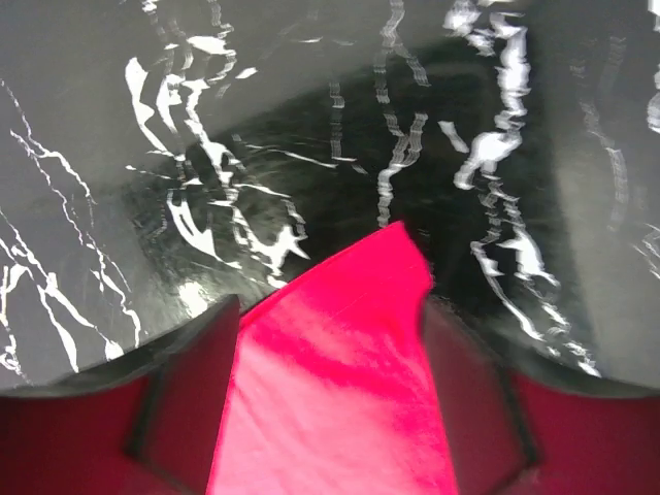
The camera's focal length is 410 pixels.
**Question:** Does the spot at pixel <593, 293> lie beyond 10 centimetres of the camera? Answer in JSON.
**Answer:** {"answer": true}

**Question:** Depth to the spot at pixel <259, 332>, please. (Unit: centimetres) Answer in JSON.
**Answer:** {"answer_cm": 16.9}

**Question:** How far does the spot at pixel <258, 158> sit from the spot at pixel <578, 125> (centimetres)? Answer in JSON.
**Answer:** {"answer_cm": 10.6}

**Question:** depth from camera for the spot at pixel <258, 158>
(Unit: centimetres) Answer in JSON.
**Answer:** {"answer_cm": 14.9}

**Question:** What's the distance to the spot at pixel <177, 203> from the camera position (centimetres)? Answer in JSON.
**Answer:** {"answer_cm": 16.3}

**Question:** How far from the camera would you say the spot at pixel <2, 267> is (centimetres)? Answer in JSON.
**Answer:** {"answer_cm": 19.7}

